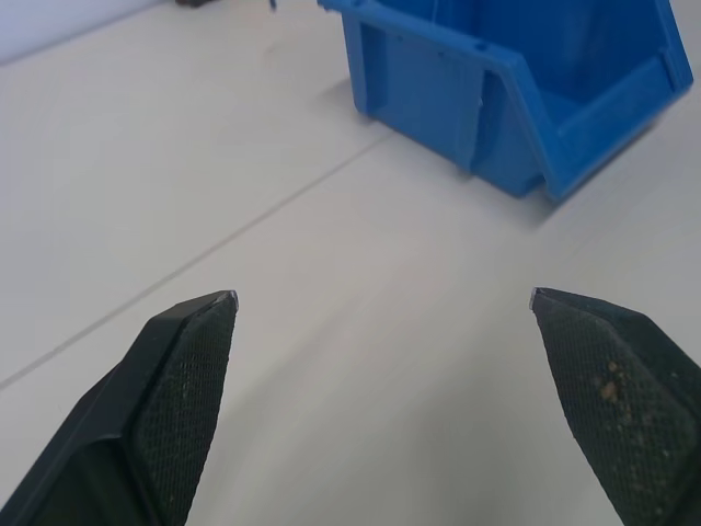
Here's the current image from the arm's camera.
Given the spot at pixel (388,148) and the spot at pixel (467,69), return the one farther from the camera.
the spot at pixel (388,148)

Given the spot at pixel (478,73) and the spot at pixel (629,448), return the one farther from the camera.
the spot at pixel (478,73)

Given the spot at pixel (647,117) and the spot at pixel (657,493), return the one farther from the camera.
the spot at pixel (647,117)

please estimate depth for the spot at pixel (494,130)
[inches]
8.4 inches

